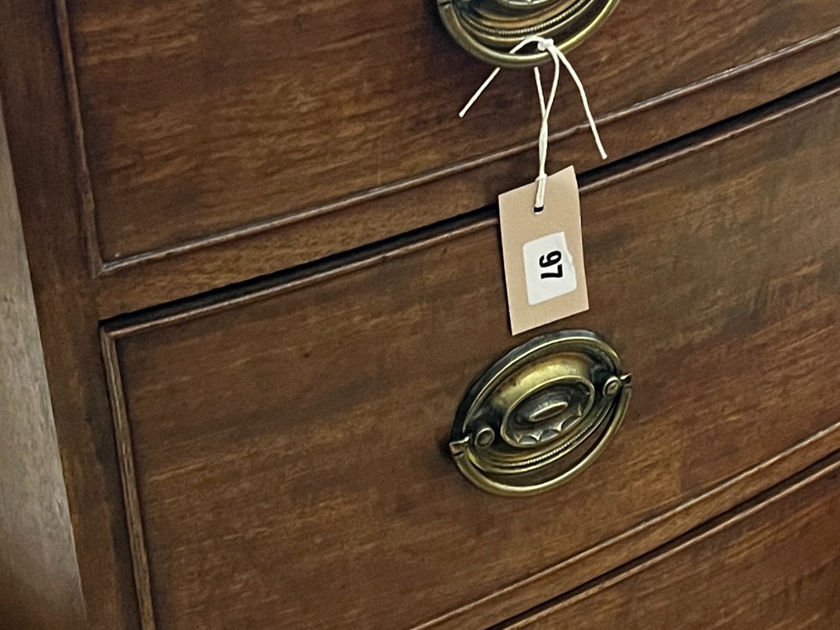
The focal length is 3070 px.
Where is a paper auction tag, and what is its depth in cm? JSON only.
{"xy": [543, 251], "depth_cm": 137.7}
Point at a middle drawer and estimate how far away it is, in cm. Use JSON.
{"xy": [692, 300], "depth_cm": 146.3}
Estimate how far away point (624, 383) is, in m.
1.45
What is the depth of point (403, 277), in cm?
133.7
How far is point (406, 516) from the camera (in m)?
1.40
